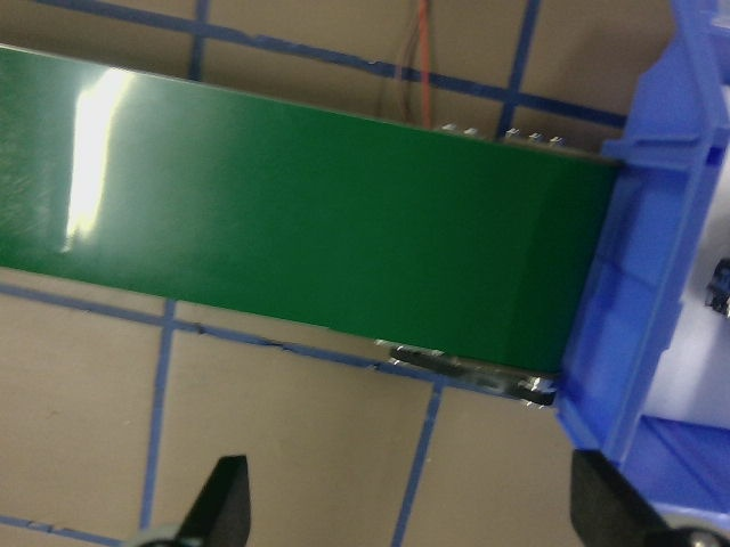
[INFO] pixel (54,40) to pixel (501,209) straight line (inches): 13.9
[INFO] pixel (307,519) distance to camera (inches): 19.3
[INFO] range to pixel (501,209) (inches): 13.8
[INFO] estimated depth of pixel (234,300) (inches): 14.4
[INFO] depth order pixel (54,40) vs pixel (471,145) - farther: pixel (54,40)
